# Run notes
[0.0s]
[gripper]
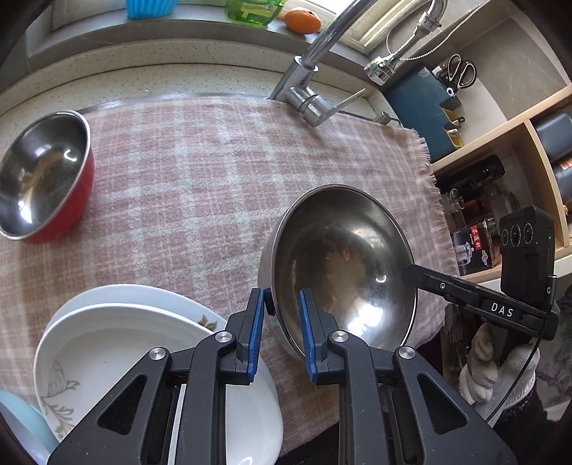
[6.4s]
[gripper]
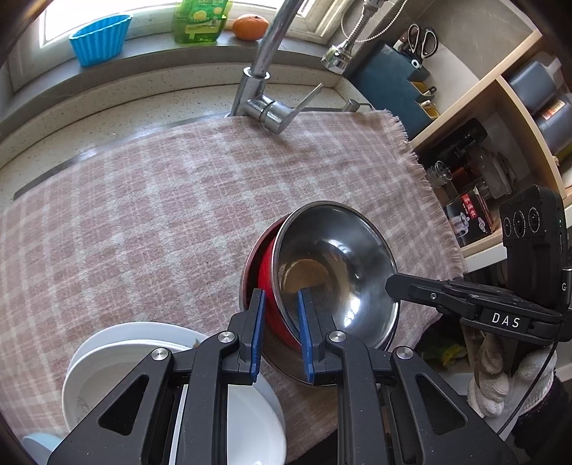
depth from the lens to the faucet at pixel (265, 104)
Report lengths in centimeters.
25.3 centimeters.
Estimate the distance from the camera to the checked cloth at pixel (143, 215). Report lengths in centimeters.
18.7 centimeters.
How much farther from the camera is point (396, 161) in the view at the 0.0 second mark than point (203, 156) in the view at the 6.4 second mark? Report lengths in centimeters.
14.5 centimeters.
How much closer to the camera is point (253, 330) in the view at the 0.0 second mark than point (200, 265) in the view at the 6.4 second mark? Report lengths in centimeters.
10.7 centimeters.
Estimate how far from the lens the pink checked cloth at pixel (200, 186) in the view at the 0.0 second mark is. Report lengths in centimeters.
19.0 centimeters.
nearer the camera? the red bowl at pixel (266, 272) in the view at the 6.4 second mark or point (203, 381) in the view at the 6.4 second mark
Point (203, 381) in the view at the 6.4 second mark.
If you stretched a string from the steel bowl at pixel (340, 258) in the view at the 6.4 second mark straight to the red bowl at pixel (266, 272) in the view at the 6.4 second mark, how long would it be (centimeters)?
7.9 centimeters.
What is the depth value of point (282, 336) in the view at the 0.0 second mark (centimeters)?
12.3 centimeters.
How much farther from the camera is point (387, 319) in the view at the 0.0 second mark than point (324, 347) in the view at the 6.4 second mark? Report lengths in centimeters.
9.6 centimeters.
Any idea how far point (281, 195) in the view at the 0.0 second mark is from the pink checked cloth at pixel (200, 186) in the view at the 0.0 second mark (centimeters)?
8.3 centimeters.
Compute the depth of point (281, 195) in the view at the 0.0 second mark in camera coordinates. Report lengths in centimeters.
22.8 centimeters.
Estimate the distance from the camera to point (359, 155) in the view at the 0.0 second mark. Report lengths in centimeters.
32.2 centimeters.
